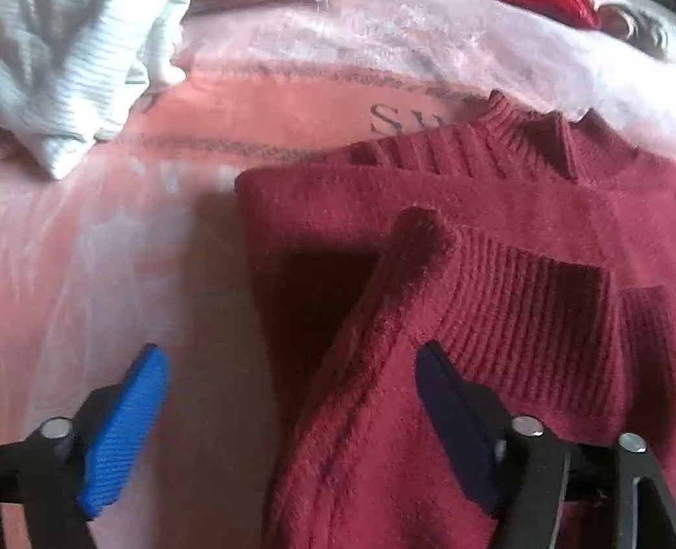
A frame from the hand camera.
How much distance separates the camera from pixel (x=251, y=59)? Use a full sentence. In this image, the depth of pixel (x=251, y=59) is roughly 13 in.
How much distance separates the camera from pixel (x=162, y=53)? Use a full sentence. In this image, the depth of pixel (x=162, y=53) is roughly 10 in.
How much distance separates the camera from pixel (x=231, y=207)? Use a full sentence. In this image, the depth of pixel (x=231, y=207) is roughly 9 in.
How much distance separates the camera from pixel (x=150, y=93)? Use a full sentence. In this image, the depth of pixel (x=150, y=93) is roughly 11 in.
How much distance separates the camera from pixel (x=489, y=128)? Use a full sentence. In this image, the depth of pixel (x=489, y=128) is roughly 11 in.
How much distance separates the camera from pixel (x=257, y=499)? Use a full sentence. In this image, the depth of pixel (x=257, y=499) is roughly 6 in.
